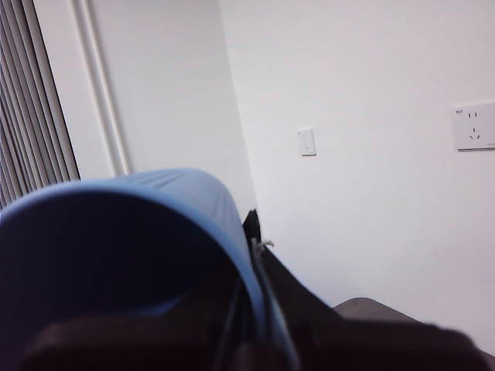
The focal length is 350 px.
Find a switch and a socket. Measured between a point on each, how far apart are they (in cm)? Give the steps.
Switch: pixel (306, 141), depth: about 112.3 cm
Socket: pixel (473, 127), depth: about 68.1 cm
Offset across the image: about 25.8 cm
Depth offset = 112.3 - 68.1 = 44.2 cm
Total distance = sqrt(offset across the image^2 + depth offset^2) = sqrt(25.8^2 + 44.2^2) = 51.2 cm
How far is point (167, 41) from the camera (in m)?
1.31
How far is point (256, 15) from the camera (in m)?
1.21
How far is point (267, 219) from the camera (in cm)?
144.1
